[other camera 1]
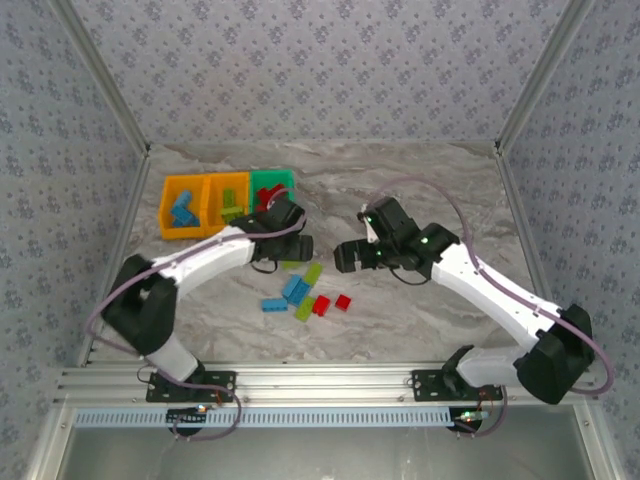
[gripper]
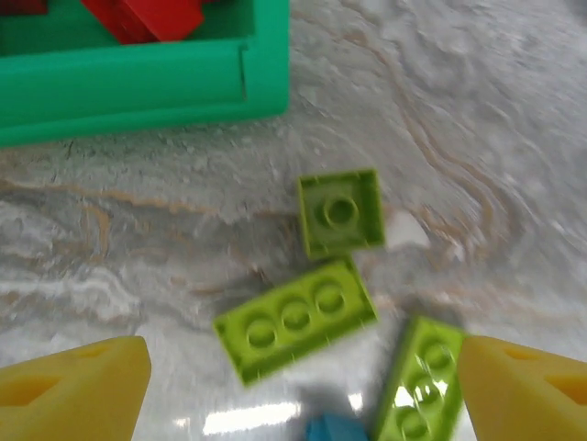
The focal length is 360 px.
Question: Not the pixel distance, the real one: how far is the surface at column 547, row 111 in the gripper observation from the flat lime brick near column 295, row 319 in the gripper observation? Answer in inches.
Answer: 6.1 in

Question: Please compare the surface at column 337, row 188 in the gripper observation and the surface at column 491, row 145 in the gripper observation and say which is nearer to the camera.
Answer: the surface at column 337, row 188 in the gripper observation

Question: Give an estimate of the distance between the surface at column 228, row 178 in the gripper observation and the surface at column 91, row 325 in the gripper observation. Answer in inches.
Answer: 3.4 in

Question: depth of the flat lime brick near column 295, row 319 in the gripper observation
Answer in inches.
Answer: 6.0 in

